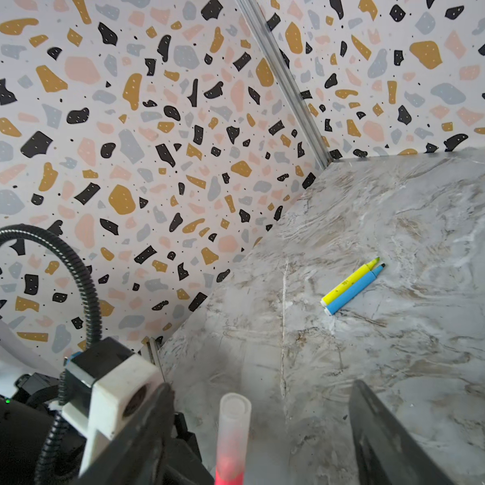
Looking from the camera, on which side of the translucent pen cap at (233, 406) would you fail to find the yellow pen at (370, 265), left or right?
left
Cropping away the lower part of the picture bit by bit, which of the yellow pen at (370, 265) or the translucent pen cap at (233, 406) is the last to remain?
the yellow pen
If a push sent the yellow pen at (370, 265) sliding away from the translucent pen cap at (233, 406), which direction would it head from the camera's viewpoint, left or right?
right
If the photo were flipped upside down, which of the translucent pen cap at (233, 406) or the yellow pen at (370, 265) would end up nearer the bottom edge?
the yellow pen
